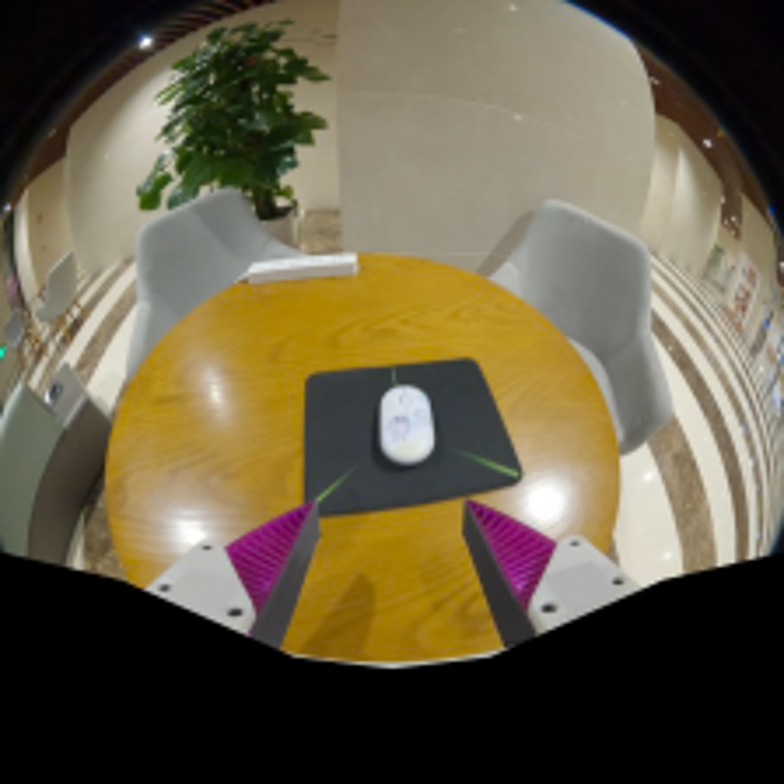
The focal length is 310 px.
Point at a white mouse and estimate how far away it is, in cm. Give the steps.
Position in the image: (407, 435)
Endpoints: (379, 425), (432, 425)
Size in the image = 432 - 379 = 53 px
Physical size ~ 5.8 cm
Depth = focal length * physical size / size in the image = 310 * 5.8 / 53 = 33.9 cm
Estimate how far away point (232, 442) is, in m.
0.348
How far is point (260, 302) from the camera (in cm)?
53.3
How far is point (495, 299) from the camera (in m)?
0.551
